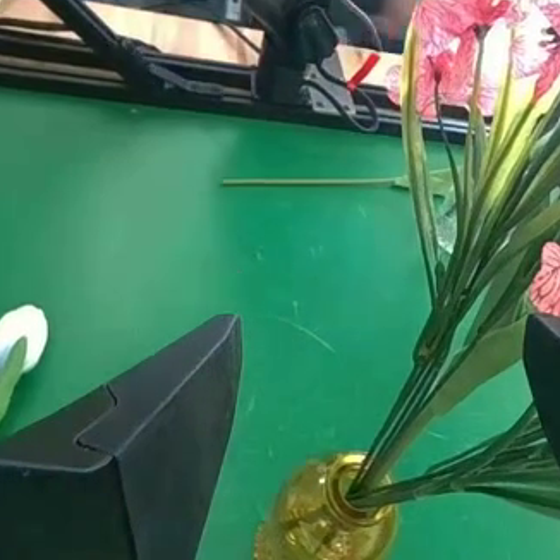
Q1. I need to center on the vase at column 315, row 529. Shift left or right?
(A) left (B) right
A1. (A)

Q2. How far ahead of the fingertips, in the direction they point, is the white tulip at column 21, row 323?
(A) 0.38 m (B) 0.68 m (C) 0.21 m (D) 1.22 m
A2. (C)

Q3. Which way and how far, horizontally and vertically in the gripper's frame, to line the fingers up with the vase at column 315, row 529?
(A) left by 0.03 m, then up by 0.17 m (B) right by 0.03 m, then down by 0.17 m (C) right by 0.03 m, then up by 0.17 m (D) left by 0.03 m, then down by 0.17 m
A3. (D)

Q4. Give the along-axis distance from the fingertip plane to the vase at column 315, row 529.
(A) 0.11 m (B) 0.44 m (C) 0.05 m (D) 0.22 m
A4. (A)

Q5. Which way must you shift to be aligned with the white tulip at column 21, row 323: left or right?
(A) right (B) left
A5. (B)

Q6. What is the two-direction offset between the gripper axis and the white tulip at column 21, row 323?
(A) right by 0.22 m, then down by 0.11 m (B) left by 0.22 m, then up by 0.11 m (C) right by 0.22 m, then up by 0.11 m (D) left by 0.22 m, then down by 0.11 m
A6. (D)

